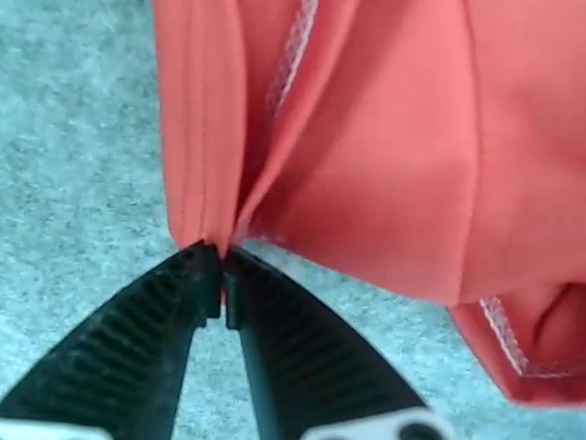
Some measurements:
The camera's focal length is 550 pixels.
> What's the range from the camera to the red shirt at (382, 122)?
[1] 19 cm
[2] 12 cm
[2] 12 cm
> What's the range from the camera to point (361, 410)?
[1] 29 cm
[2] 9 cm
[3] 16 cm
[2] 9 cm
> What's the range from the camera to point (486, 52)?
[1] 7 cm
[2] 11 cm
[2] 11 cm
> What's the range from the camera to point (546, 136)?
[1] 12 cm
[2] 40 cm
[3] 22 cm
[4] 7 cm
[1] 12 cm
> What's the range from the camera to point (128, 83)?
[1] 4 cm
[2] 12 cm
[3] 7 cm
[2] 12 cm
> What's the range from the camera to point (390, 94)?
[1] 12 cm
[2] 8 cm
[1] 12 cm
